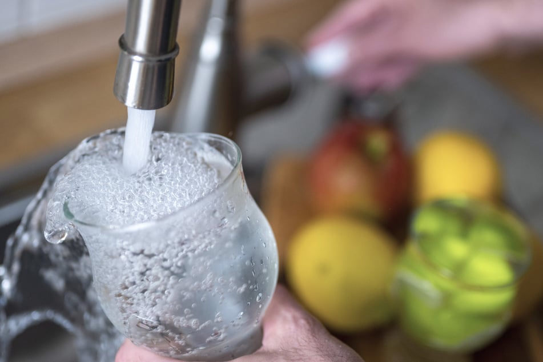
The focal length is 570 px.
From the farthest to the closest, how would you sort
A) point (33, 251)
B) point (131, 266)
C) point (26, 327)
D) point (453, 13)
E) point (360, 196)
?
point (453, 13), point (360, 196), point (26, 327), point (33, 251), point (131, 266)

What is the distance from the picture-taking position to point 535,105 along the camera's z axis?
0.69 metres

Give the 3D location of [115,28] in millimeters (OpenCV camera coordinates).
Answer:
(-194, -190, 709)

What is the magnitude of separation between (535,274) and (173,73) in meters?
0.34

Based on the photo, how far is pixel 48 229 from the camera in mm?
222

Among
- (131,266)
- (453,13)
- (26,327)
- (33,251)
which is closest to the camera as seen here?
(131,266)

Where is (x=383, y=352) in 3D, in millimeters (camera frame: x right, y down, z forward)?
(83, 127, 424)

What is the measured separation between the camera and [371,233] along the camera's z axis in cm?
45

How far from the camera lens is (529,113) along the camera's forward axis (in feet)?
2.21

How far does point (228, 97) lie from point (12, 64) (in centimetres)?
30

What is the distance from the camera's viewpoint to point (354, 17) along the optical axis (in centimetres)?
56

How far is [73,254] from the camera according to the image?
266 mm

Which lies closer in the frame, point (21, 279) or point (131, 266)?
point (131, 266)

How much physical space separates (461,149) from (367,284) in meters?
0.17

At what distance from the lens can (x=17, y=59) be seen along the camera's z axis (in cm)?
64

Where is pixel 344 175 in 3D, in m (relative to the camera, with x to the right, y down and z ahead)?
(0.07, 0.00, 0.52)

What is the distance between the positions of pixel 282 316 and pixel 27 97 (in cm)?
46

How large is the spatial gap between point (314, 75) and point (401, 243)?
0.18 metres

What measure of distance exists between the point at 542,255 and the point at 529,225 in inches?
4.7

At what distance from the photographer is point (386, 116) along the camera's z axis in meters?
0.65

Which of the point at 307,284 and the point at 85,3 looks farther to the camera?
the point at 85,3

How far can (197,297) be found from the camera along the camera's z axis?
22 cm

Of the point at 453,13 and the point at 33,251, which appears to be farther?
the point at 453,13
